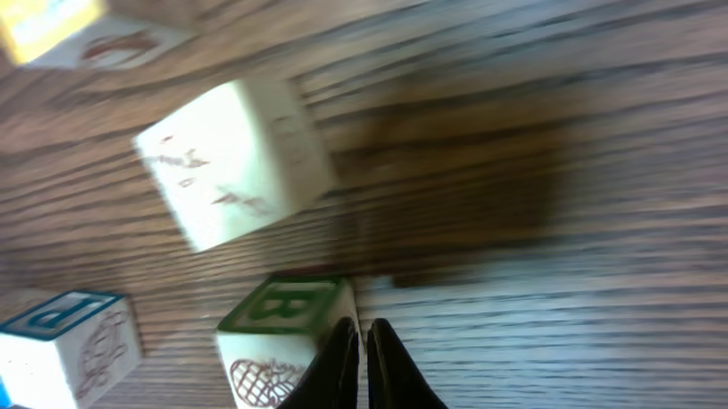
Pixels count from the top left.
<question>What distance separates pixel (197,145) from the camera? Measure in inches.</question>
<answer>3</answer>
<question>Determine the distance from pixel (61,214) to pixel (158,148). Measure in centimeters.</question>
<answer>9</answer>
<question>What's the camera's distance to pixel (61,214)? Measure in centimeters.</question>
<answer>14</answer>
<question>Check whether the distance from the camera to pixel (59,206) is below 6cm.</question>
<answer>no</answer>
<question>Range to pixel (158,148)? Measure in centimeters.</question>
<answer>8</answer>
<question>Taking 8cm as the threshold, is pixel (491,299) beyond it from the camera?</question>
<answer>yes</answer>
